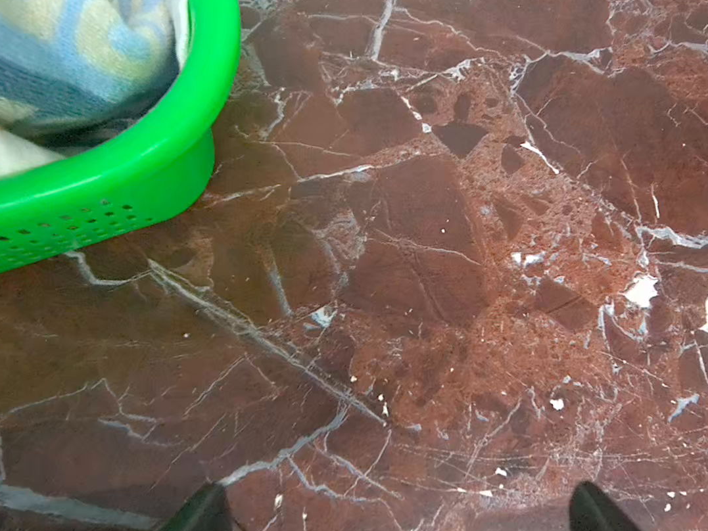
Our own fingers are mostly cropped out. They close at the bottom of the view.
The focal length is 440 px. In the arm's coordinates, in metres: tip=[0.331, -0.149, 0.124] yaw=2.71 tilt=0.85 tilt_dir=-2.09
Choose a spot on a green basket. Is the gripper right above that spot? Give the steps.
Green basket: pixel (45, 206)
Spot straight below the gripper: (370, 477)
Gap right in the picture: about -0.102 m
Gap up in the picture: about 0.074 m
Picture right, in the arm's axes = (cos(yaw), sin(yaw)) = (cos(2.71), sin(2.71)) = (-0.908, 0.418)
Picture up, in the arm's axes = (-sin(yaw), cos(yaw)) = (-0.418, -0.908)
Move = gap right * picture right + gap up * picture up = -0.102 * (-0.908, 0.418) + 0.074 * (-0.418, -0.908) = (0.062, -0.110) m
New position = tip + move = (0.331, -0.149) + (0.062, -0.110) = (0.393, -0.259) m
Distance to move = sqrt(0.062^2 + (-0.110)^2) = 0.126 m
Lined up (within 0.02 m)? 0.126 >= 0.02, so no
